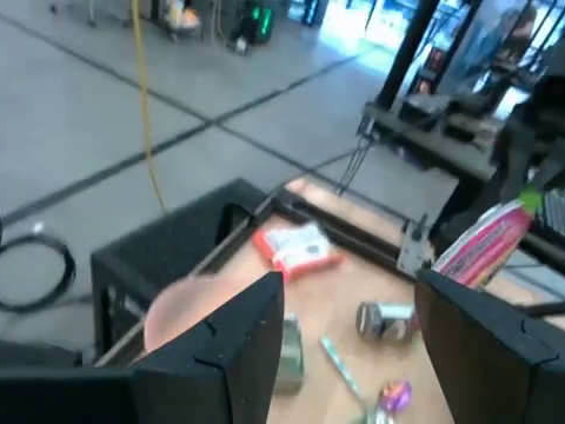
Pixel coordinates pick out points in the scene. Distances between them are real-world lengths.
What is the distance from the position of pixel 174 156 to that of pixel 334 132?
1.547m

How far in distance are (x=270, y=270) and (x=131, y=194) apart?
1597 mm

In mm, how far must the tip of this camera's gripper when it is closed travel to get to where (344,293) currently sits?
604

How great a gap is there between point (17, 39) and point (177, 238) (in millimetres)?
3087

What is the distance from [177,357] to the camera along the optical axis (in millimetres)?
62

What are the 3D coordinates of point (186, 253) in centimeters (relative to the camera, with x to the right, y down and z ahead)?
(-25.3, 11.1, 103.6)

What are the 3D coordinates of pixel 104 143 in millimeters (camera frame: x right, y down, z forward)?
(-1067, -414, 2372)

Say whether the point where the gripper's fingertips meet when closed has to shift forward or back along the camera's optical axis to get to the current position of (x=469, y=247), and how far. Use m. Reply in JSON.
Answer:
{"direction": "forward", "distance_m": 0.183}

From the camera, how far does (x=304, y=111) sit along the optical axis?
11.832 ft

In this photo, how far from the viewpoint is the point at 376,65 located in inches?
202.60

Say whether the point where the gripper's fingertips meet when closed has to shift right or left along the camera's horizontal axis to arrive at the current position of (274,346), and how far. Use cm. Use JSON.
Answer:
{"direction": "left", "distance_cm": 2.0}

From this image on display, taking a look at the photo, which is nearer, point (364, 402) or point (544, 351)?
point (544, 351)

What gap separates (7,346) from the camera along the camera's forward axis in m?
0.827

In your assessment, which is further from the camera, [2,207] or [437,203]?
[437,203]

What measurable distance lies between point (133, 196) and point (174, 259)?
1187 mm

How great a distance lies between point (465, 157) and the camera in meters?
1.012

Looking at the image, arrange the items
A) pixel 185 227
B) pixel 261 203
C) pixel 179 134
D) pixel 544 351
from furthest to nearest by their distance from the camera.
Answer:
pixel 179 134 > pixel 185 227 > pixel 261 203 > pixel 544 351

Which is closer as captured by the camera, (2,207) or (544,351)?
(544,351)

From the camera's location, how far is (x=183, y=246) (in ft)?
3.456

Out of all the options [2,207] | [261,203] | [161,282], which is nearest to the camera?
[261,203]

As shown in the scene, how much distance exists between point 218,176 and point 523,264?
6.044ft

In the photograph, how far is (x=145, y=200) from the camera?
2068mm

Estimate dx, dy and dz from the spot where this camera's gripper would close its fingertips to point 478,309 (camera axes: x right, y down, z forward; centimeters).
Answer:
(2.2, 0.0, -3.3)

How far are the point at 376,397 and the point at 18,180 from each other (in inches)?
80.20

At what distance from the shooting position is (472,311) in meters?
0.075

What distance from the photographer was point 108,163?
223.1 cm

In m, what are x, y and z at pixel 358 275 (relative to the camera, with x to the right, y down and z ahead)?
(0.150, 0.124, 0.741)
